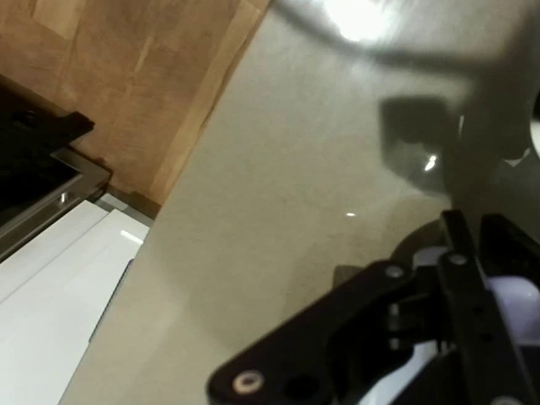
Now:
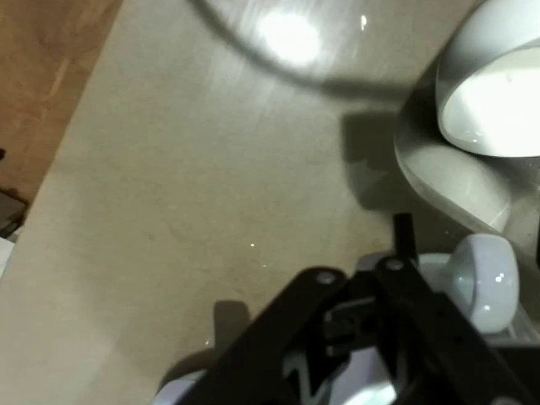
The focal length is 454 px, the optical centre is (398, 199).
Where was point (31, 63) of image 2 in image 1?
[119, 41]
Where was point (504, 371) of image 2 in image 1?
on the gripper
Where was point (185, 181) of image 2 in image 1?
[327, 150]
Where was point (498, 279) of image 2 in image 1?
moved
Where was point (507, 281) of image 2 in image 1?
moved
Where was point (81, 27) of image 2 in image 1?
[164, 7]
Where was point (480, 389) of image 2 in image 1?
on the gripper
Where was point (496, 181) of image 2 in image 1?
out of view
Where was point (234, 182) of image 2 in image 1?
[373, 152]
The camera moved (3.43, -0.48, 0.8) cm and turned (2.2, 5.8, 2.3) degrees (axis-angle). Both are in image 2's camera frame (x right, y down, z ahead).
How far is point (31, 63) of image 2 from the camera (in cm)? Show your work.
Same point in image 1: (119, 41)
Lens distortion: small
Without the rotation = (119, 41) rotated by (-2.2, -5.8, -2.3) degrees = (49, 63)
Shift in x = 49 − 31 = 18 px
Pixels from centre = 49 − 398 = -349 px
Depth = (focal length × move right − pixels from centre × move ahead) ÷ shift = (454 × 3.43 − (-349) × 0.8) ÷ 18 = (1557.22 − (-279.2)) ÷ 18 = 1836.42 ÷ 18 = 102.0 cm
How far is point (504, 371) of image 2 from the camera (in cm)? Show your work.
Same point in image 1: it moves with the camera, so can't triangulate
Depth ≈ 7.8 cm
